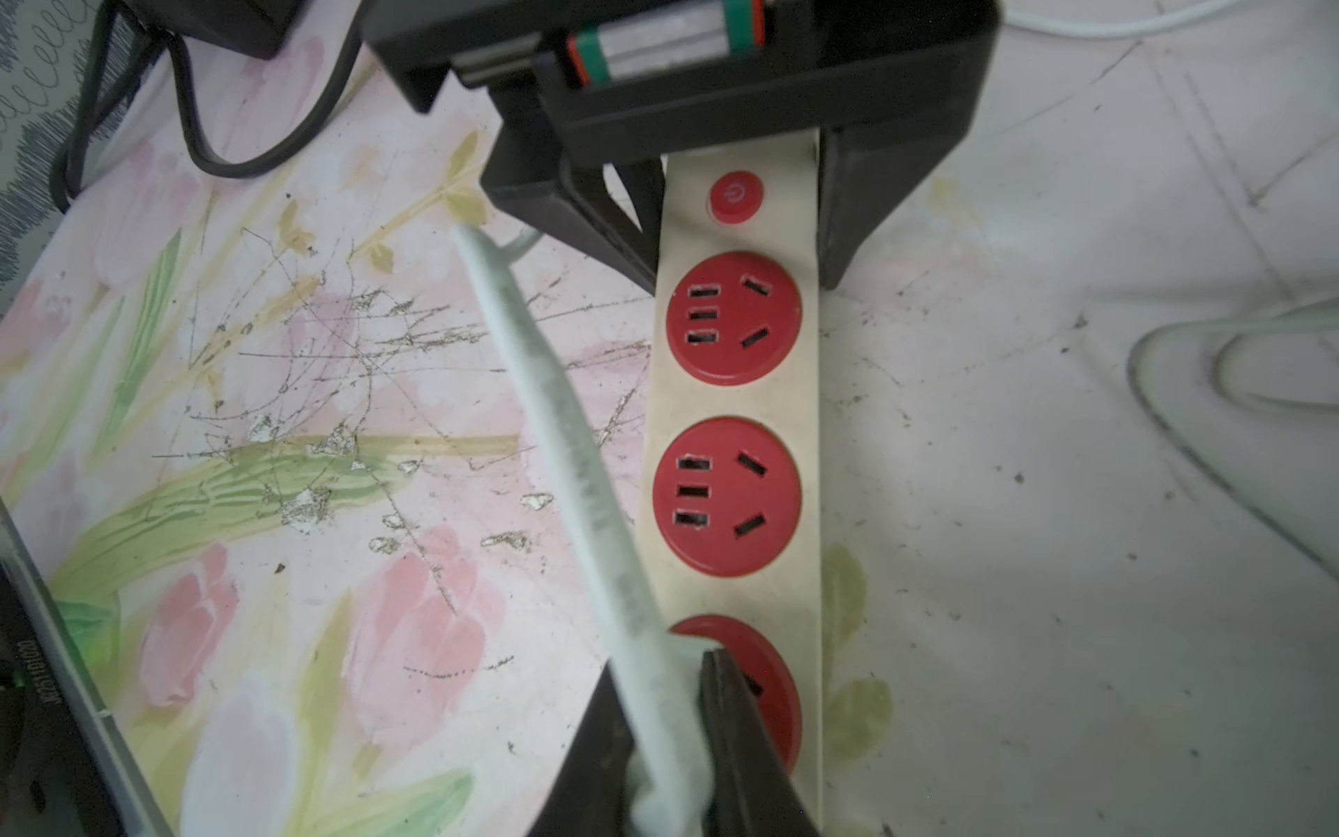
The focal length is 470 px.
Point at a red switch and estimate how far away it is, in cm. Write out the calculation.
Position in the image: (735, 196)
Edges: (708, 197), (763, 197)
Size in pixels = 763 - 708 = 55 px
Actual size: about 1.6 cm
Distance = focal length * actual size / size in pixels = 470 * 1.6 / 55 = 13.7 cm
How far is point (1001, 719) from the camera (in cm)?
11.9
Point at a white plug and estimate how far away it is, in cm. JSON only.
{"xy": [670, 790], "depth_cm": 6.4}
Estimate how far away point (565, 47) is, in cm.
7.8
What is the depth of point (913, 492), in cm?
13.6
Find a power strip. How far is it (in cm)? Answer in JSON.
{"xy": [735, 402], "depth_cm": 12.1}
